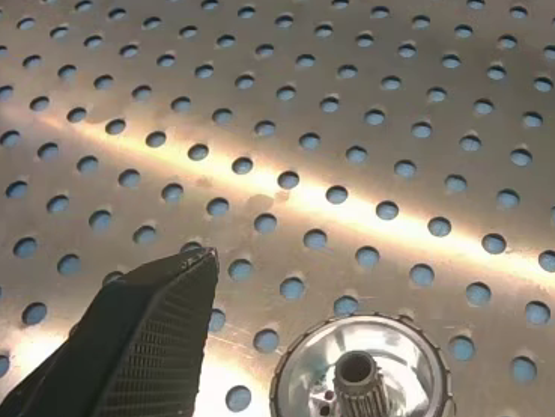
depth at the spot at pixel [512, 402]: 0.142 m
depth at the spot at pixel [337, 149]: 0.188 m
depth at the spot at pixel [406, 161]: 0.183 m
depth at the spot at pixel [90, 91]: 0.214 m
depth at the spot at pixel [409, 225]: 0.172 m
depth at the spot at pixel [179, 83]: 0.211 m
